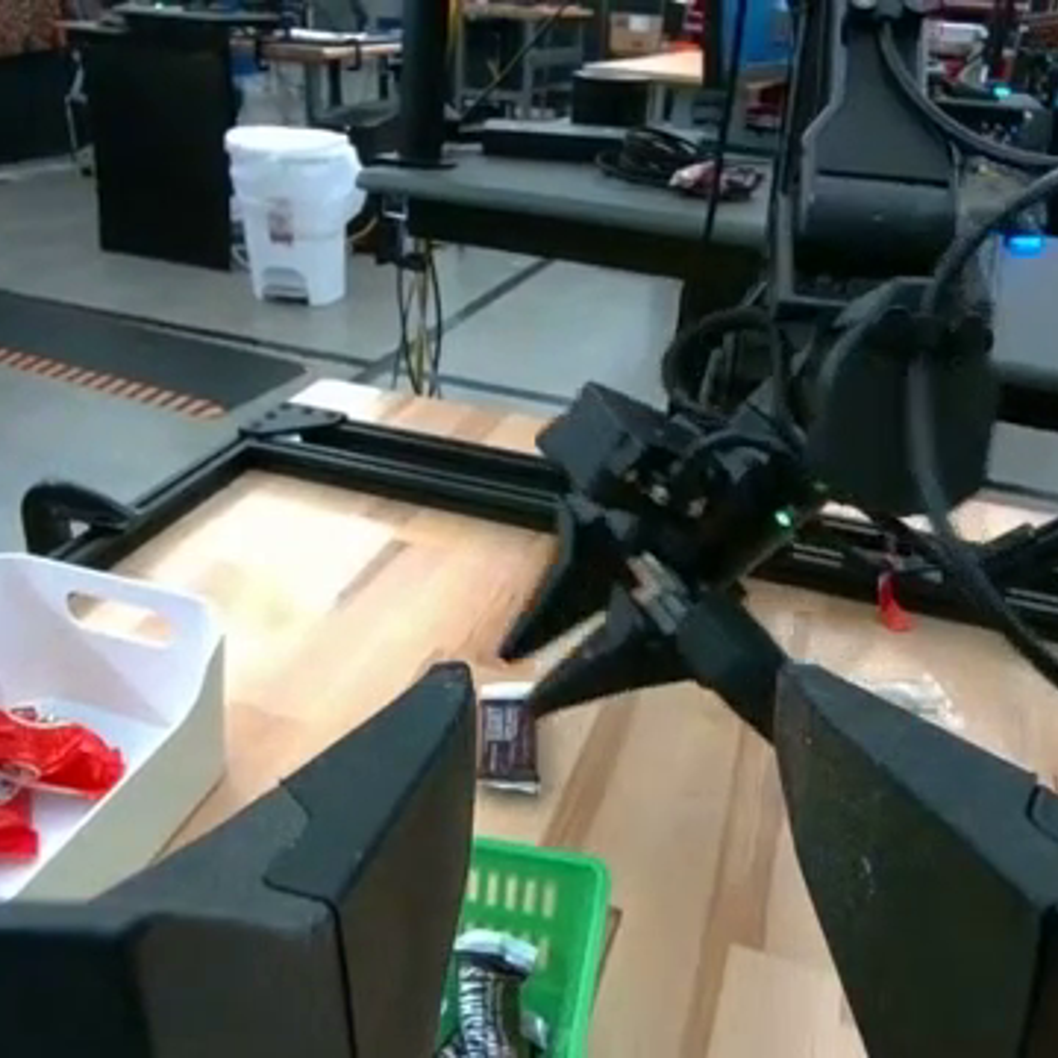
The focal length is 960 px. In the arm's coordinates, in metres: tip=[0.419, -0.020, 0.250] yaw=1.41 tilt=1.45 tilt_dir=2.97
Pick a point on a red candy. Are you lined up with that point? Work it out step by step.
Red candy: at (48, 750)
Spot straight below the gripper: below the picture
Error right in the picture ≈ -0.204 m
Error up in the picture ≈ 0.230 m
Picture right, in the arm's axes = (cos(yaw), sin(yaw)) = (cos(1.41), sin(1.41)) = (0.160, 0.987)
Picture up, in the arm's axes = (-sin(yaw), cos(yaw)) = (-0.987, 0.160)
Move = error right × picture right + error up × picture up = -0.204 × (0.160, 0.987) + 0.230 × (-0.987, 0.160) = (-0.260, -0.165) m
Goal = tip + move = (0.419, -0.020) + (-0.260, -0.165) = (0.159, -0.185) m
Distance to move = √((-0.260)² + (-0.165)²) = 0.308 m
Lined up (within 0.02 m)? 0.308 ≥ 0.02, so no
